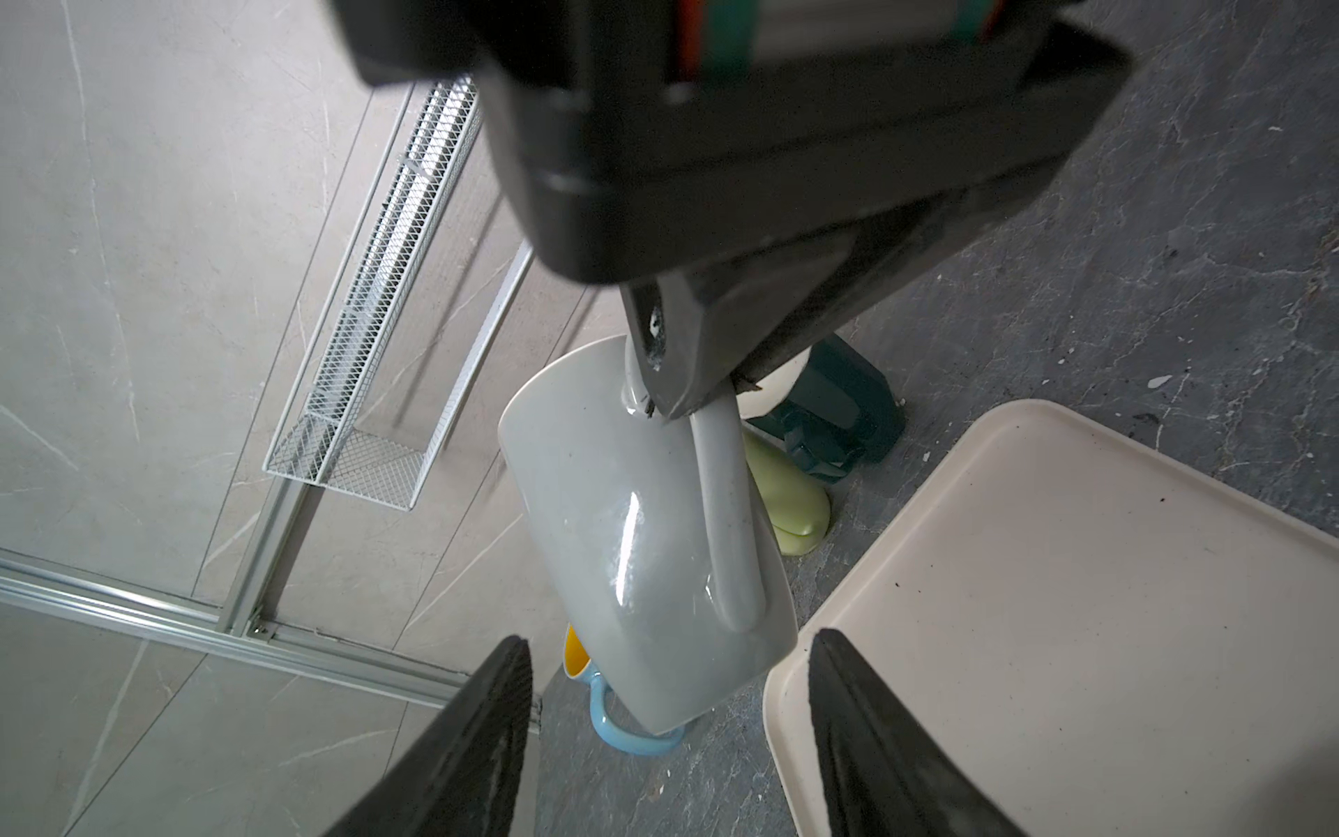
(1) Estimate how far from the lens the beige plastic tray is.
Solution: Roughly 0.209 metres from the viewpoint.
